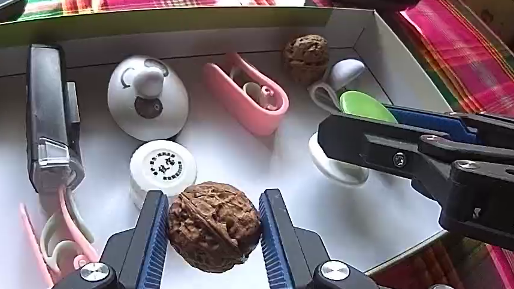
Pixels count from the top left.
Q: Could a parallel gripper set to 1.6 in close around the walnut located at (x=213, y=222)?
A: yes
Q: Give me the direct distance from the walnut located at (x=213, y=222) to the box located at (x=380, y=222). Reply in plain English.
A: The distance of the walnut located at (x=213, y=222) from the box located at (x=380, y=222) is about 11 cm.
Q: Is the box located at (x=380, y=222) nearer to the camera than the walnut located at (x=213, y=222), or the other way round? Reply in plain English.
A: In the depth comparison of the walnut located at (x=213, y=222) and the box located at (x=380, y=222), the closer one is the walnut.
